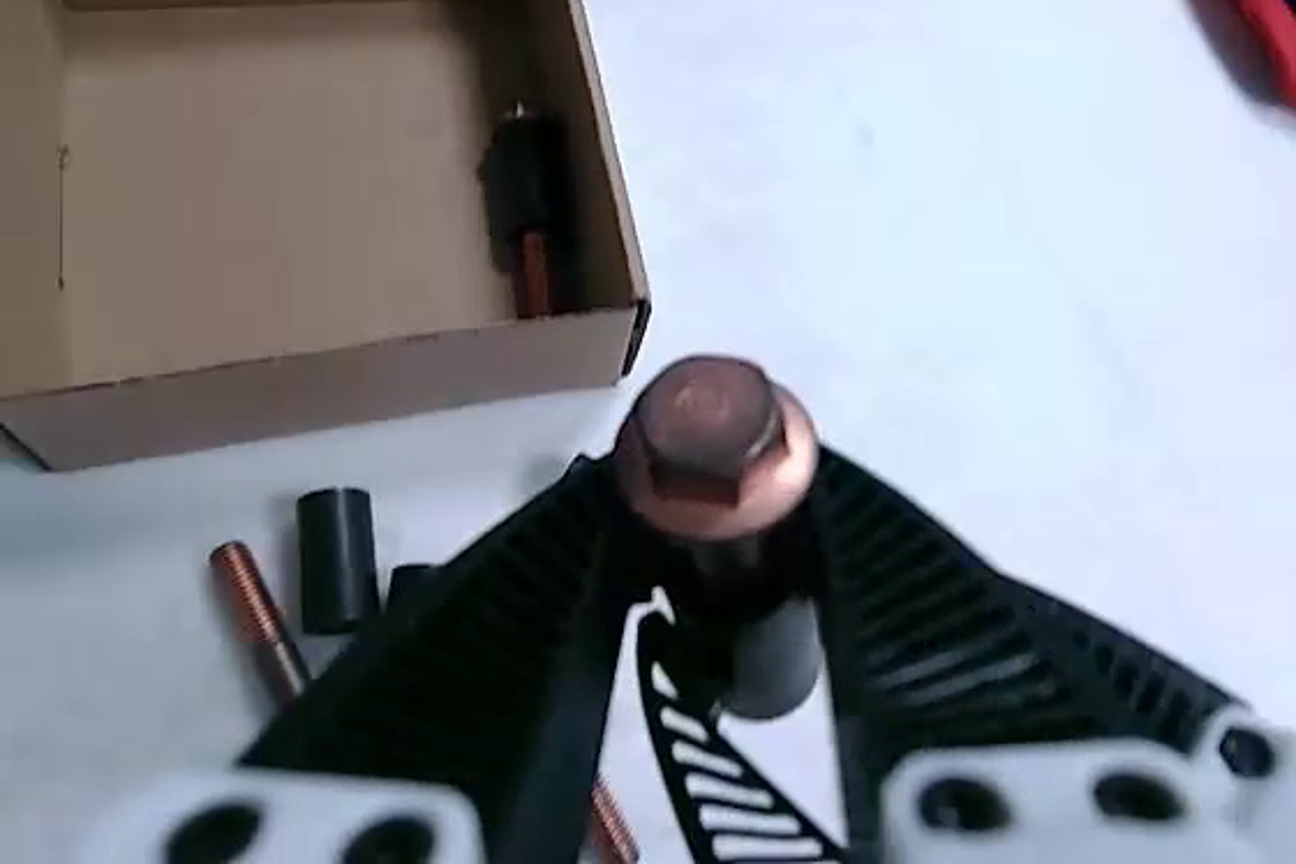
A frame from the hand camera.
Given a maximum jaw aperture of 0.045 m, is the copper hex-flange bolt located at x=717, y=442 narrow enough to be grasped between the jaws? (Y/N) Y
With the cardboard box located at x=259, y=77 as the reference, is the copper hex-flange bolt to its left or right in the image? right
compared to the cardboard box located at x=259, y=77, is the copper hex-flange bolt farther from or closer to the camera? closer
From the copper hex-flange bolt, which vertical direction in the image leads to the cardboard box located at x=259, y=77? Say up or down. up
